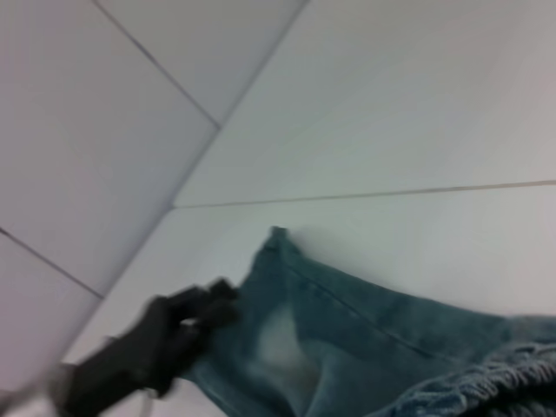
1. I'd like to know which is nearer the camera: pixel (466,129) or pixel (354,377). Tell me briefly.
Pixel (354,377) is closest.
2. I'd like to know which is nearer the camera: pixel (188,32) or pixel (262,250). Tell me briefly.
Pixel (262,250) is closest.
3. I'd like to know which is nearer the camera: pixel (278,296) or pixel (133,68). Tell me briefly.
Pixel (278,296) is closest.
4. Checking: how far is pixel (356,15) from pixel (466,129)? Roughly is fine. Tell me briefly.
They're about 0.50 m apart.
5. How far from pixel (278,296) is pixel (133,68)? Roughly is fine. Tell me briefly.
About 0.56 m, straight-line.
6. What is the distance between pixel (262,250) and pixel (354,377), measured point to point? Roughly is fine. Tell me briefly.
0.26 m or so.
7. Give the depth of pixel (356,15) relative to the camera. Roughly is fine. Tell me briefly.
I'd estimate 0.96 m.
